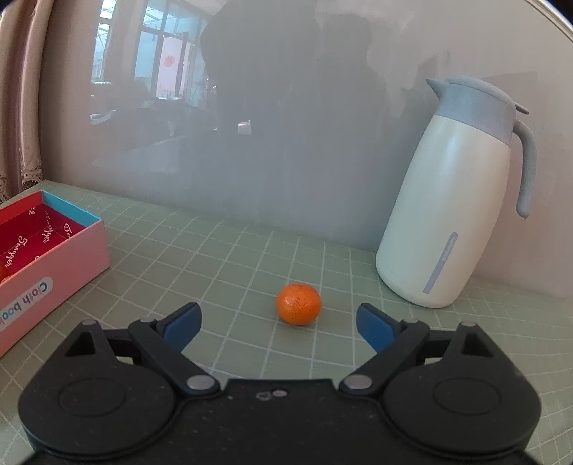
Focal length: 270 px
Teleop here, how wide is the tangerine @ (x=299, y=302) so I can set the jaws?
4.0 cm, roughly.
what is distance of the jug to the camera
The depth is 23.4 cm.
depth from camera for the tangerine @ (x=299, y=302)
22.6 cm from the camera.
